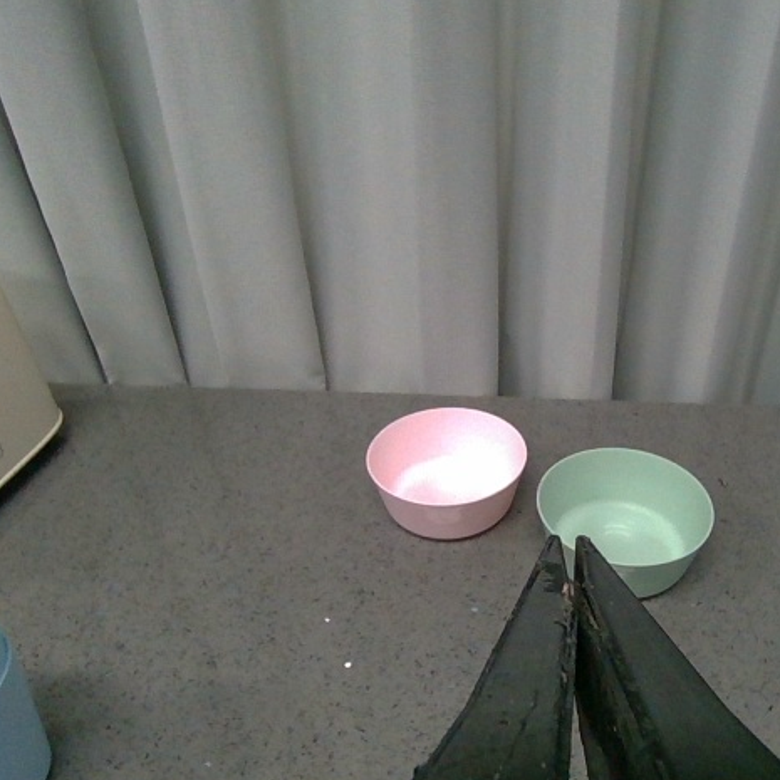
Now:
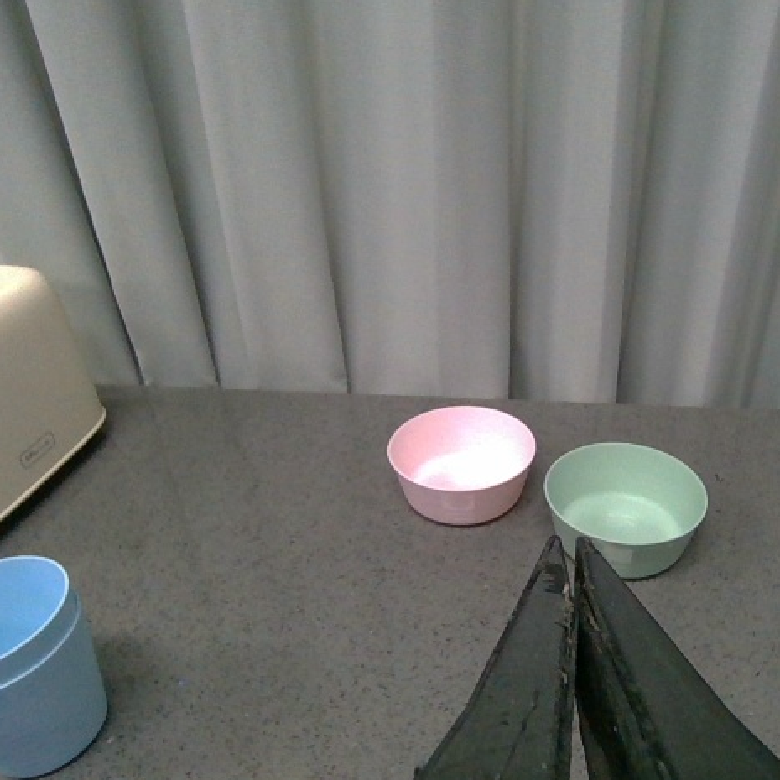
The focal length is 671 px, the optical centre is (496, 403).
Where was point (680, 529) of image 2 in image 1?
[683, 543]
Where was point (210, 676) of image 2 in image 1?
[169, 719]
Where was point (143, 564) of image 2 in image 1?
[99, 587]
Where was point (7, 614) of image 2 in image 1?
out of view
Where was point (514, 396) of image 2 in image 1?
[503, 393]
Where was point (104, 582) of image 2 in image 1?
[55, 610]
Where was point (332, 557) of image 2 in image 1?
[307, 578]
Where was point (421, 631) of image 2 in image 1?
[403, 662]
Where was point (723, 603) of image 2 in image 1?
[731, 625]
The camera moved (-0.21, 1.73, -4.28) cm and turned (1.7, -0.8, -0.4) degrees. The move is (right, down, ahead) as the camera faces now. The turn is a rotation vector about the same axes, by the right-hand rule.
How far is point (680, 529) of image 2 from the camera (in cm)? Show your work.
In image 1: (683, 543)
Lens distortion: small
Without the rotation = (683, 543) rotated by (-1.7, 0.8, 0.4) degrees = (693, 566)
Parallax in y = 566 - 529 = 37 px
Pixels from centre = 566 - 403 = 163 px
Depth = (focal length * move down - pixels from centre * move ahead) / parallax = (671 * 1.73 - 163 * (-4.28)) / 37 = (1160.83 - (-697.64)) / 37 = 1858.47 / 37 = 50.2 cm
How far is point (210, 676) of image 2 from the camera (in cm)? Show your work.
In image 1: (169, 719)
Lens distortion: small
Without the rotation = (169, 719) rotated by (-1.7, 0.8, 0.4) degrees = (174, 739)
Parallax in y = 739 - 676 = 63 px
Pixels from centre = 739 - 403 = 336 px
Depth = (focal length * move down - pixels from centre * move ahead) / parallax = (671 * 1.73 - 336 * (-4.28)) / 63 = (1160.83 - (-1438.08)) / 63 = 2598.91 / 63 = 41.3 cm
